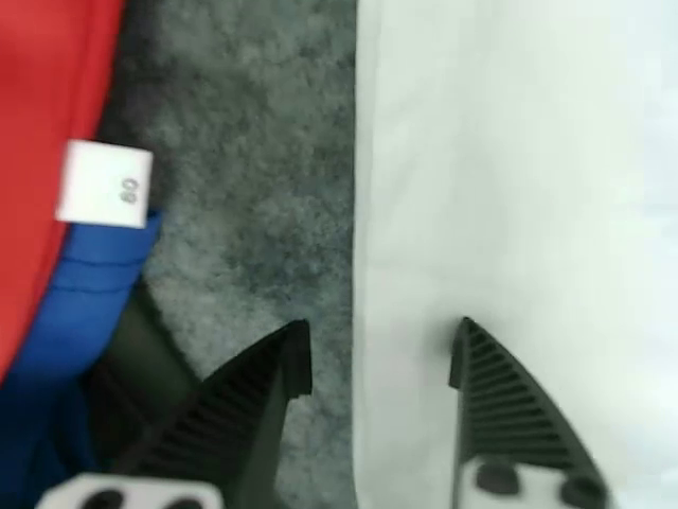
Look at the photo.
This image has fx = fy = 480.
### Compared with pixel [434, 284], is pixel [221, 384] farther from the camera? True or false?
false

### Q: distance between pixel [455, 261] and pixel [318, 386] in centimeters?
about 5.3 centimeters

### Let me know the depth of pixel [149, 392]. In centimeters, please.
about 12.8 centimeters

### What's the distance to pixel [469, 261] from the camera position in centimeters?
about 13.1 centimeters

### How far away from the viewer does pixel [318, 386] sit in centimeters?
about 14.1 centimeters

